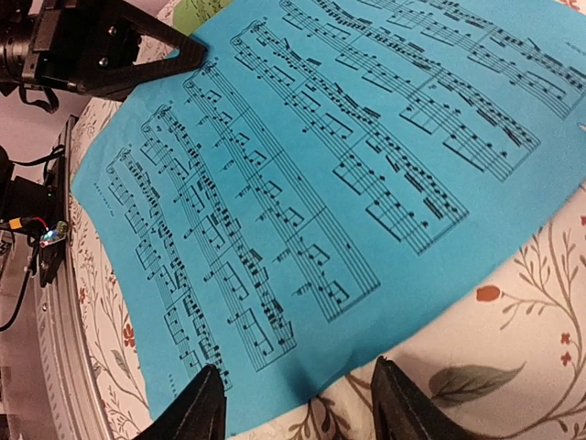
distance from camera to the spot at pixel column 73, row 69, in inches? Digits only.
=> 5.7
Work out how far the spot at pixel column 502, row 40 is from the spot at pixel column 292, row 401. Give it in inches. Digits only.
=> 7.1
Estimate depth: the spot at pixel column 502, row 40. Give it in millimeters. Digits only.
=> 104
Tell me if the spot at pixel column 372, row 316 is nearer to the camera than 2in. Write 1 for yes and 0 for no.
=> 0
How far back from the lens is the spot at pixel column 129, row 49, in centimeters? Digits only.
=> 17.3
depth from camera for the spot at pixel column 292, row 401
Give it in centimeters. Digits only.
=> 10.8
